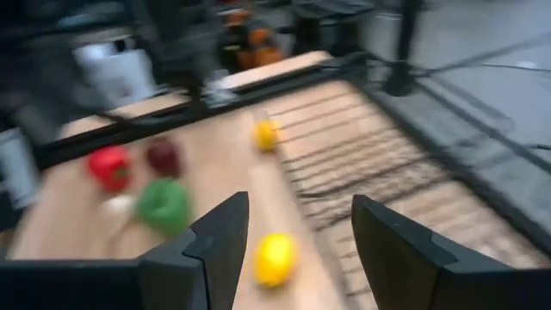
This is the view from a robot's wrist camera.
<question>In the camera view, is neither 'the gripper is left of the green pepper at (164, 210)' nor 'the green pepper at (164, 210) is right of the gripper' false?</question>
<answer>no</answer>
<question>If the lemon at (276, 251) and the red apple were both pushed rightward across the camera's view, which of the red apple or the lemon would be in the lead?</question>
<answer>the lemon</answer>
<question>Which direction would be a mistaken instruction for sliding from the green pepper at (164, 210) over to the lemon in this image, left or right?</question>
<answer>left</answer>
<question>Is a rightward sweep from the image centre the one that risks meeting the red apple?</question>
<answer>no</answer>
